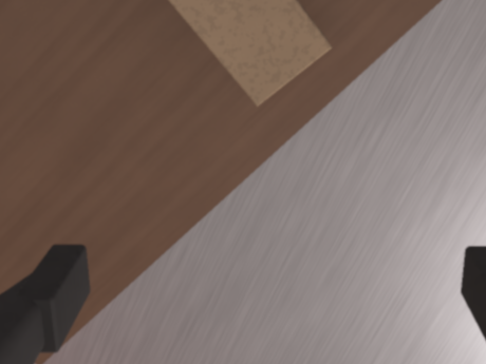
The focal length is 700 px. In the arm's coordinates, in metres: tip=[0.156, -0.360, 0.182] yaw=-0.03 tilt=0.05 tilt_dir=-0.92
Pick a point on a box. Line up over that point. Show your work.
Box: pixel (245, 14)
Spot straight below the gripper: (260, 36)
Gap right in the picture ≈ -0.007 m
Gap up in the picture ≈ 0.011 m
Picture right, in the arm's axes = (cos(yaw), sin(yaw)) = (cos(-0.03), sin(-0.03)) = (1.000, -0.030)
Picture up, in the arm's axes = (-sin(yaw), cos(yaw)) = (0.030, 1.000)
Move = gap right × picture right + gap up × picture up = -0.007 × (1.000, -0.030) + 0.011 × (0.030, 1.000) = (-0.007, 0.011) m
Target = tip + move = (0.156, -0.360) + (-0.007, 0.011) = (0.149, -0.349) m
Distance to move = √((-0.007)² + 0.011²) = 0.013 m
Lined up already (within 0.02 m)? 0.013 < 0.02, so yes
